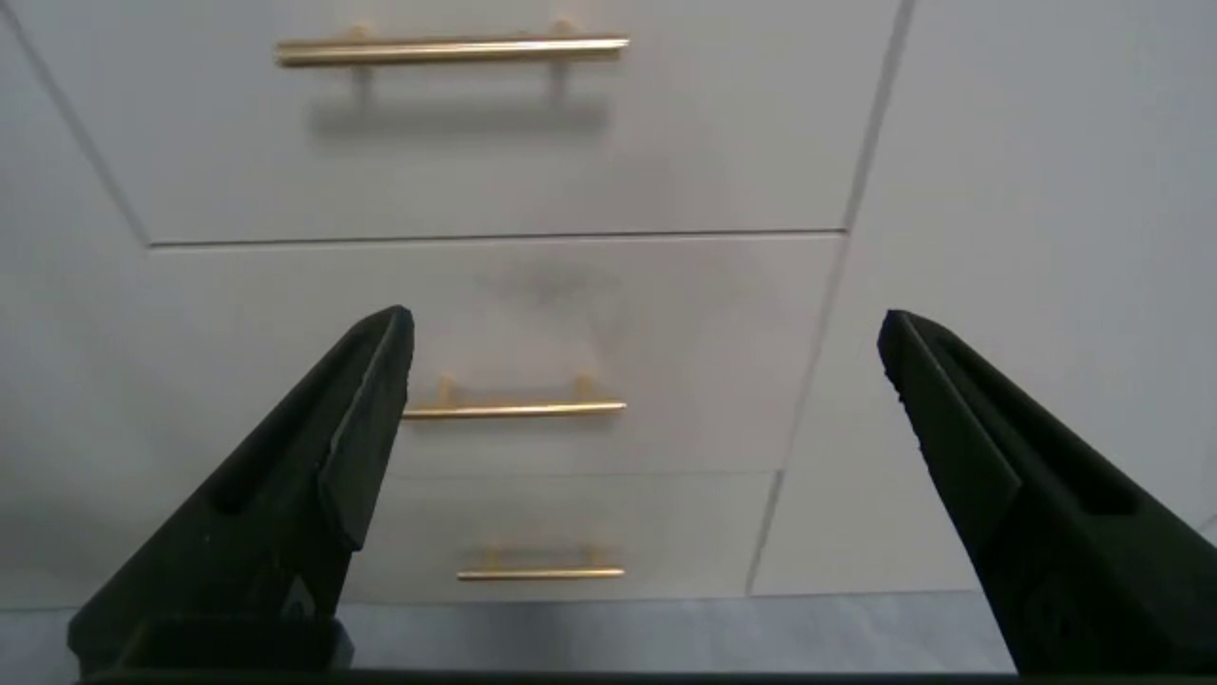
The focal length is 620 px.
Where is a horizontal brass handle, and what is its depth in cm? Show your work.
Location: (497, 48)
Edges: (276, 55), (626, 45)
Span in pixels = √((626 − 276)² + (55 − 45)²) = 350 px
Actual span ≈ 14.3 cm
Depth = focal length × actual span / span in pixels = 620 × 14.3 / 350 = 25.3 cm
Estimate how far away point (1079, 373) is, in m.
0.435
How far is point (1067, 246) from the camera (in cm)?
35.9
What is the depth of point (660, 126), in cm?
30.6
